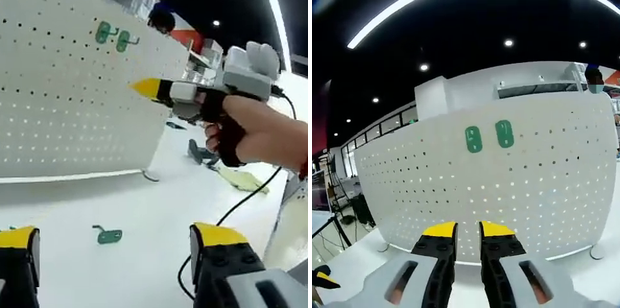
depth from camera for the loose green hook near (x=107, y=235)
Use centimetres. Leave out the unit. 32.5
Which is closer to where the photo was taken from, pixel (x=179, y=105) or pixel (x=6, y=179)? pixel (x=179, y=105)
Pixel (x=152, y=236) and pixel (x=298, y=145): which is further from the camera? pixel (x=152, y=236)
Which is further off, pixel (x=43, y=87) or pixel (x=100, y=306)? pixel (x=43, y=87)
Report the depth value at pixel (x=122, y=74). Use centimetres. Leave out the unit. 43.2
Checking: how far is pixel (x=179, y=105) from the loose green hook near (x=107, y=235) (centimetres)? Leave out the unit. 22.0
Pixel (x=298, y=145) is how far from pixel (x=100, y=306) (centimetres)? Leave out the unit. 28.2
